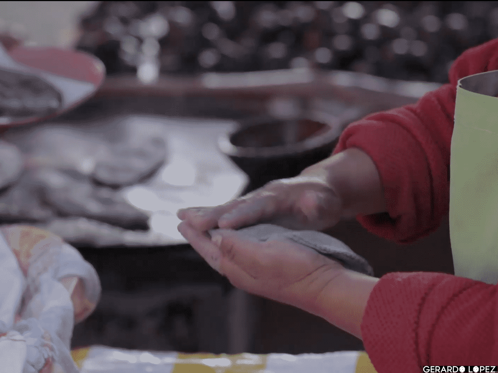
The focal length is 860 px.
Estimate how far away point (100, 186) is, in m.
1.537
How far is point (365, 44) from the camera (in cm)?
207.0
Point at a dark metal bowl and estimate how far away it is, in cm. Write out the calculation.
Pixel: (278, 148)
Edges: (222, 152), (336, 139)
Apparent size = sqrt((336 - 222)**2 + (152 - 139)**2) = 115 px
Actual size ~ 19.0 cm
Distance = focal length * actual size / apparent size = 860 * 19.0 / 115 = 142.1 cm
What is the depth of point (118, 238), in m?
1.329
